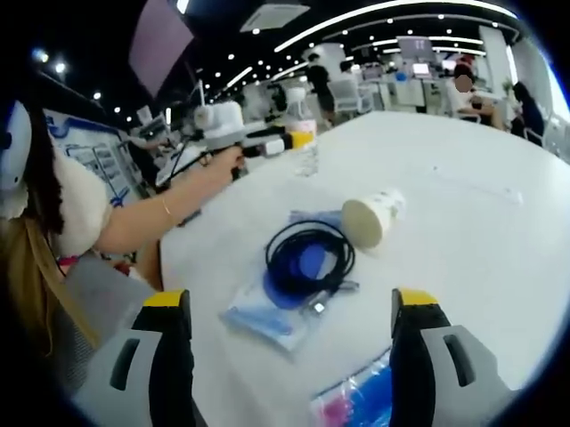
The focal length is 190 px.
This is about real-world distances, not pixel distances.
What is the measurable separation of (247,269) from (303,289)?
11.3 centimetres

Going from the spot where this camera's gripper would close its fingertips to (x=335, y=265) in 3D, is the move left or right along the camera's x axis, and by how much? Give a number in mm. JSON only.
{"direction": "right", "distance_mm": 44}

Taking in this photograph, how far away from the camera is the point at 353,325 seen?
0.16m

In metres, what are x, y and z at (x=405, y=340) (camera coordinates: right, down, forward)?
(0.050, 0.056, 0.055)

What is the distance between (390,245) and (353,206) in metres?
0.08

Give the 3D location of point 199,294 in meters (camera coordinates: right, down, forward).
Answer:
(-0.147, 0.138, 0.262)

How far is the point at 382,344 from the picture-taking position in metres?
0.13

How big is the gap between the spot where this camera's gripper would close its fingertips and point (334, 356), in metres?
0.10

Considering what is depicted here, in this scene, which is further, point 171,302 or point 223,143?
point 223,143

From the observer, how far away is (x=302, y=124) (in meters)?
0.31

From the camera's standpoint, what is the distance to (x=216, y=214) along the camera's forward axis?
0.46 metres

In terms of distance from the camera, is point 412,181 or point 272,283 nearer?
point 272,283

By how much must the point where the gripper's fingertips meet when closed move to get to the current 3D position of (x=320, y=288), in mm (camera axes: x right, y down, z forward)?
(23, 31, 66)

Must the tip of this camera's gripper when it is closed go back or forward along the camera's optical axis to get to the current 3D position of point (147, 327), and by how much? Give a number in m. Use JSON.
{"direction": "back", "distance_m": 0.070}

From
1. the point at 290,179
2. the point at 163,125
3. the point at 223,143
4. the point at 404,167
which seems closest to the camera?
the point at 223,143

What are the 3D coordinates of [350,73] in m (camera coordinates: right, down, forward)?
(0.903, -2.015, 2.141)

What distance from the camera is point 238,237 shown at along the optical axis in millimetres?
357

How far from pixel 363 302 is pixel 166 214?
29.8cm

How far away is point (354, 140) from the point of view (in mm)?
583

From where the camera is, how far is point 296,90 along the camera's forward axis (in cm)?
29.6

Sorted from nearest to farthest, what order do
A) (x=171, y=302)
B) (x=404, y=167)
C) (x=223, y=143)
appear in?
(x=171, y=302), (x=223, y=143), (x=404, y=167)

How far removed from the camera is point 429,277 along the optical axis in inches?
6.55

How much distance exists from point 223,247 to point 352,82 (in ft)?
9.11

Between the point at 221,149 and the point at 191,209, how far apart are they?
106 millimetres

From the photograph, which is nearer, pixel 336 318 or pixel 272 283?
pixel 336 318

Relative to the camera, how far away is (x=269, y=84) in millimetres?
4118

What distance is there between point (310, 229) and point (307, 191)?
135mm
